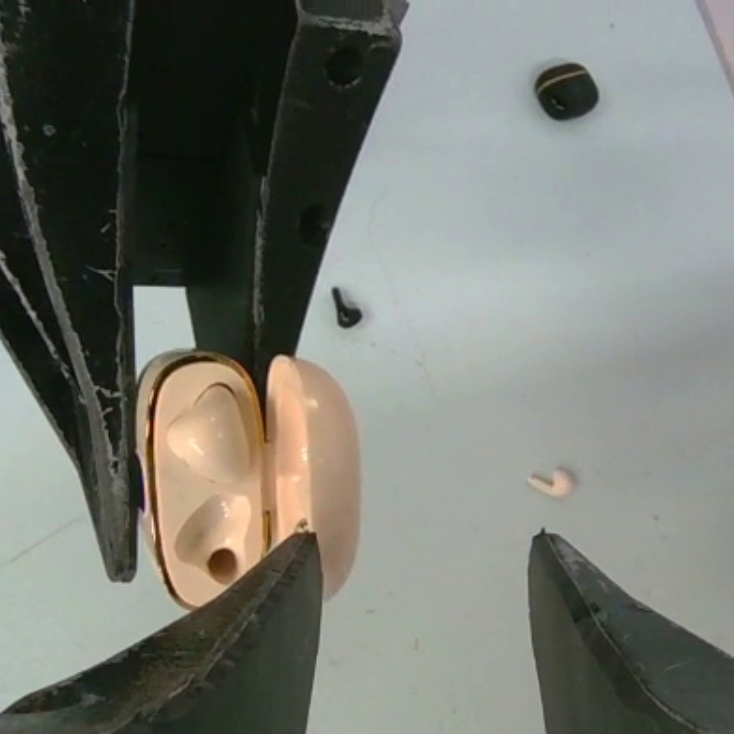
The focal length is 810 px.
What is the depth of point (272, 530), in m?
0.17
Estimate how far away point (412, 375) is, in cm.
56.9
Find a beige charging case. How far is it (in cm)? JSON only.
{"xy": [248, 459], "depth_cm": 15.9}
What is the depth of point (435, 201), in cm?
61.1
